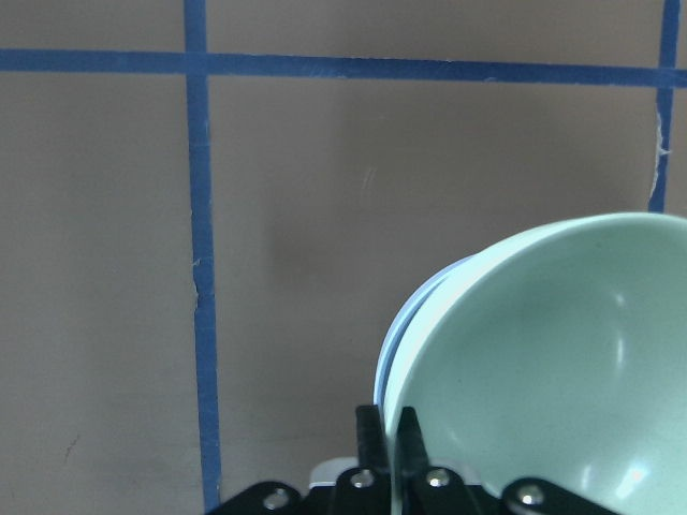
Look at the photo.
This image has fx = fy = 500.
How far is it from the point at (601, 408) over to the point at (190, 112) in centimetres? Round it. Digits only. 22
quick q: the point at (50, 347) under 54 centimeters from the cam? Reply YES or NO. YES
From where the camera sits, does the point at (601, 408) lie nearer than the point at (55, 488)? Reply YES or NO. YES
